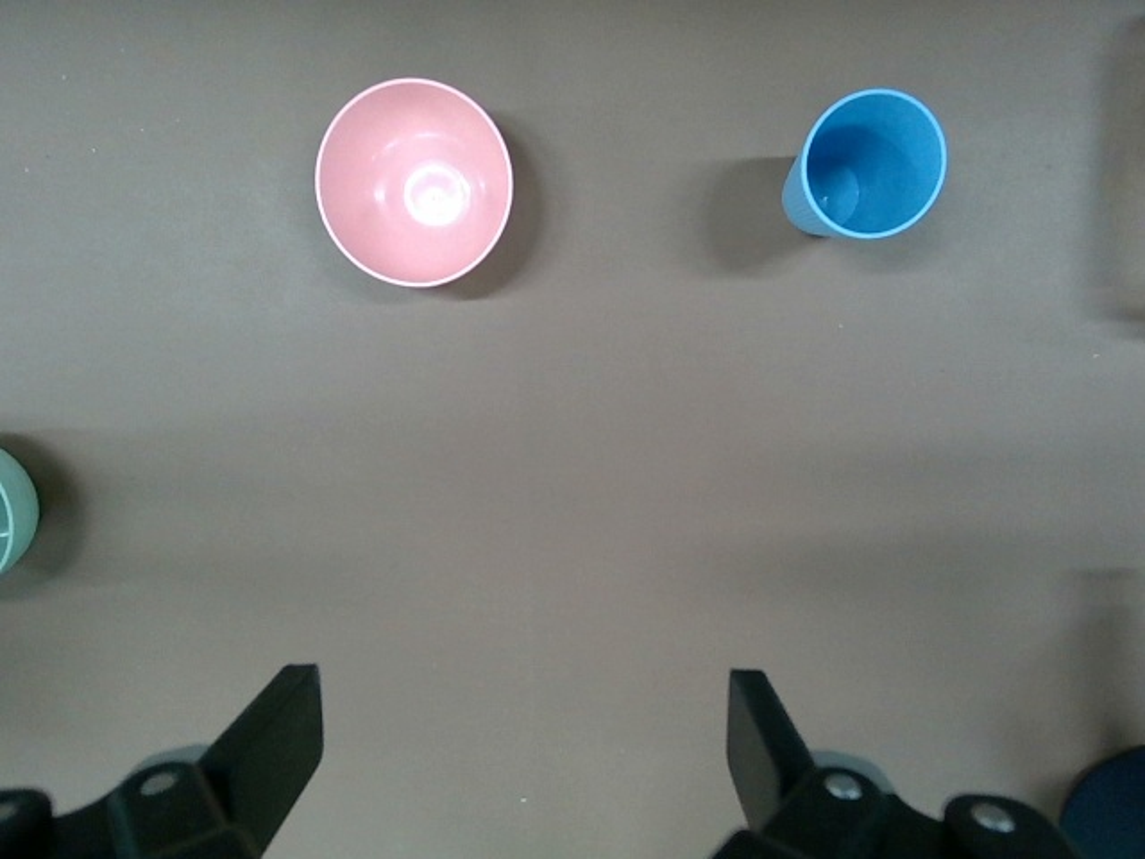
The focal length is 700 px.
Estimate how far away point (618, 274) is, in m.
0.520
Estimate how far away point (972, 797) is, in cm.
9.9
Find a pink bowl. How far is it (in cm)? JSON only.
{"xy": [415, 170], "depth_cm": 50.7}
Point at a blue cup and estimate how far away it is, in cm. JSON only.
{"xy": [868, 170], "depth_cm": 47.6}
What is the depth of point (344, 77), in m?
0.509
